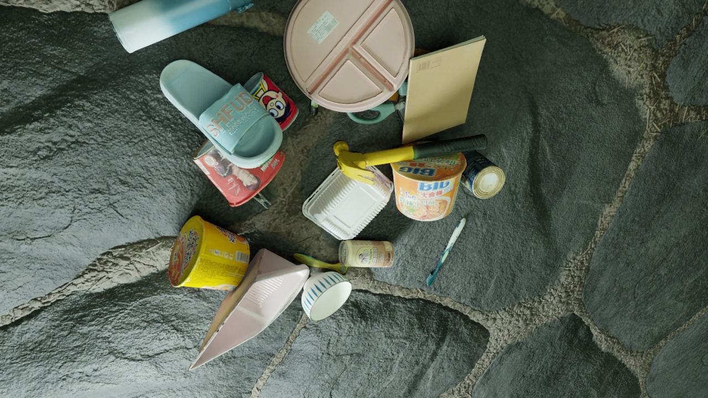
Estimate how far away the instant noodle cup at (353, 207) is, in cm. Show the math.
Edge pixels: (377, 168), (321, 228)
True size: about 17.0 cm
Size in pixels = sqrt((377 - 321)^2 + (228 - 168)^2) = 82 px
Focal length: about 510 px
Distance from the camera = focal length * true size / size in pixels = 510 * 17.0 / 82 = 105.7 cm
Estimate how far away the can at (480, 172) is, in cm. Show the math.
Edge pixels: (478, 152), (479, 198)
True size: about 9.8 cm
Size in pixels = sqrt((479 - 478)^2 + (198 - 152)^2) = 46 px
Distance from the camera = focal length * true size / size in pixels = 510 * 9.8 / 46 = 108.7 cm
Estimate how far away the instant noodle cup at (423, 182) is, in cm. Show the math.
Edge pixels: (390, 164), (466, 163)
True size: about 15.5 cm
Size in pixels = sqrt((466 - 390)^2 + (164 - 163)^2) = 76 px
Distance from the camera = focal length * true size / size in pixels = 510 * 15.5 / 76 = 104.0 cm
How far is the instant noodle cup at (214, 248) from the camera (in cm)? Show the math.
Edge pixels: (171, 253), (250, 253)
True size: about 15.3 cm
Size in pixels = 250 - 171 = 79 px
Distance from the camera = focal length * true size / size in pixels = 510 * 15.3 / 79 = 98.8 cm
